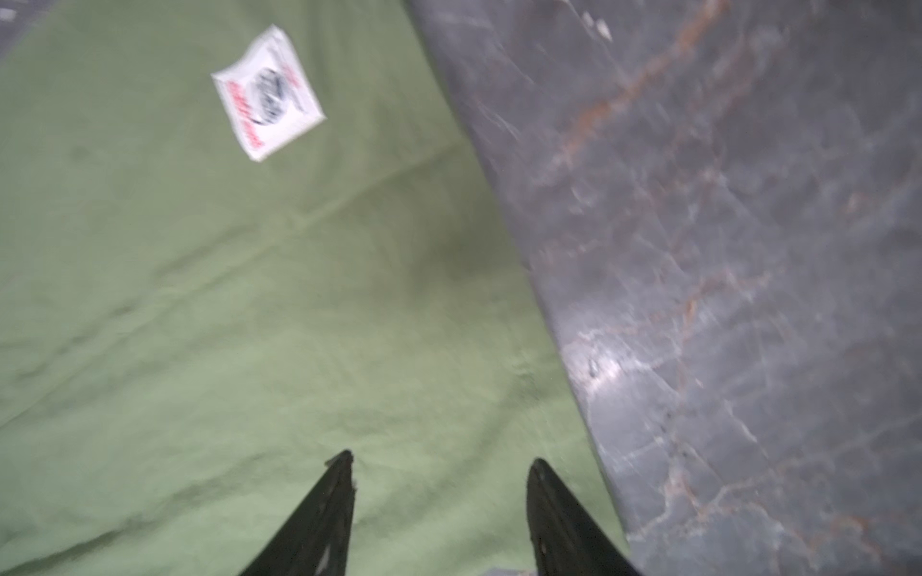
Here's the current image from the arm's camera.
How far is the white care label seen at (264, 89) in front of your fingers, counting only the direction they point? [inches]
About 4.6 in.
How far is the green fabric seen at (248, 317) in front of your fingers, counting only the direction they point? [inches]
About 3.5 in.
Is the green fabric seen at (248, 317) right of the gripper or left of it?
Left.
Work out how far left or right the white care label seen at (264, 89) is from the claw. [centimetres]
Left: 8.2 cm.
